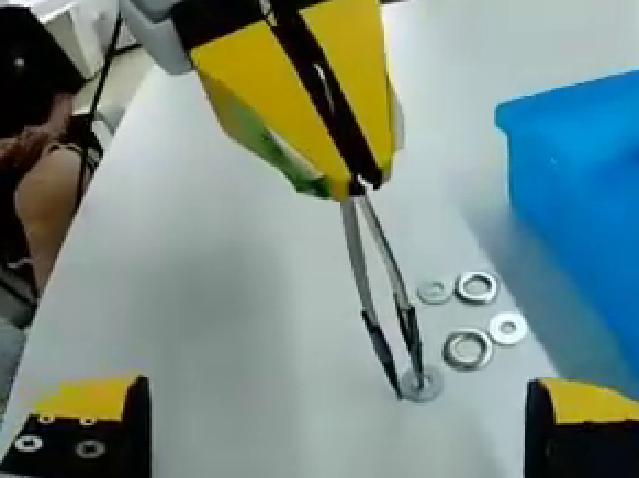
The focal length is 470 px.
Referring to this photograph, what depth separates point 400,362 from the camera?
0.173 metres

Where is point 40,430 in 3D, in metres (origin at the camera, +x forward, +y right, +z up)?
(0.107, -0.079, -0.057)

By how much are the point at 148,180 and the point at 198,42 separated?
25.0 cm

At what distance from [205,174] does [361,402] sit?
0.209m

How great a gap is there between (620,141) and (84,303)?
315mm

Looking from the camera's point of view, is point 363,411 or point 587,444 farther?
point 363,411

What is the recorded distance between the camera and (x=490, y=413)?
14.7 centimetres

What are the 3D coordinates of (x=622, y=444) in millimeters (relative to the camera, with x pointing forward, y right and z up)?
(95, 77, -57)

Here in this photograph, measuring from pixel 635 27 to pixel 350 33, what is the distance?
461mm

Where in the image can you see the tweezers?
(380, 279)

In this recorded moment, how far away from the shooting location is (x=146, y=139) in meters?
0.392

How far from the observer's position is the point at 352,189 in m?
0.094

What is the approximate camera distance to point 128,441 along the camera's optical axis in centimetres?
11.3

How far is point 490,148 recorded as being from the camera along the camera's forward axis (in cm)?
26.7

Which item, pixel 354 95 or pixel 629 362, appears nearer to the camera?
pixel 354 95

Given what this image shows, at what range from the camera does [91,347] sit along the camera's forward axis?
0.210 m

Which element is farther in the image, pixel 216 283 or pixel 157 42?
pixel 216 283

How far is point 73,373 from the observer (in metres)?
0.199
